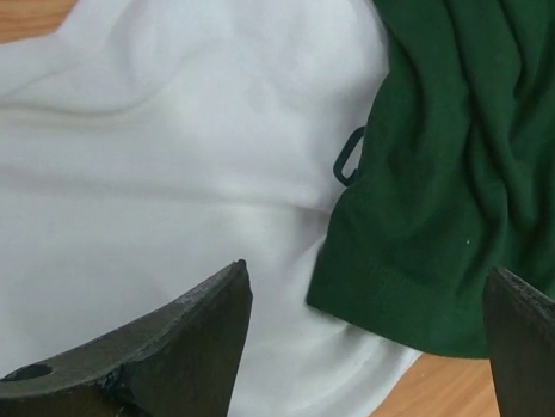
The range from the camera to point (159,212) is 8.0 inches.
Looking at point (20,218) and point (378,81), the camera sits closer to point (20,218).
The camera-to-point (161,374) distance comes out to 3.5 inches.
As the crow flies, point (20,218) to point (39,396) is 5.8 inches.
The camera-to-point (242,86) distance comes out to 8.6 inches.
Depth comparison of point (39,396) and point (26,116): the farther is point (26,116).
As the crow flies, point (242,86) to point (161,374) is 6.0 inches.
